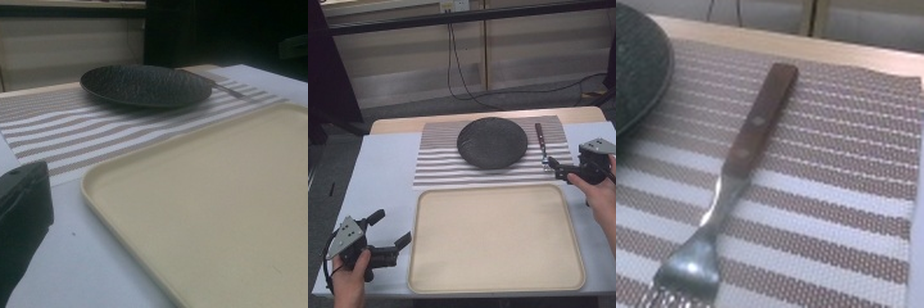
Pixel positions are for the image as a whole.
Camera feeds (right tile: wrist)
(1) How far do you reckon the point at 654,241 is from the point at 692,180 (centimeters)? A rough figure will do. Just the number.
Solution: 4
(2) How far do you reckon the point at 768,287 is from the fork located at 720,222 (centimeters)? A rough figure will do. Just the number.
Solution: 4
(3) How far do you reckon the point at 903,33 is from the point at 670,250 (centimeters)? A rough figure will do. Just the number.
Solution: 134
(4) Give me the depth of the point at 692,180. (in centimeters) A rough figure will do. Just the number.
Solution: 23
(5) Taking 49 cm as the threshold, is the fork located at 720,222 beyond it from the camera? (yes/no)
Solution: No.
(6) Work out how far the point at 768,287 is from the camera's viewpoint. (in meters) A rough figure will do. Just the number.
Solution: 0.19
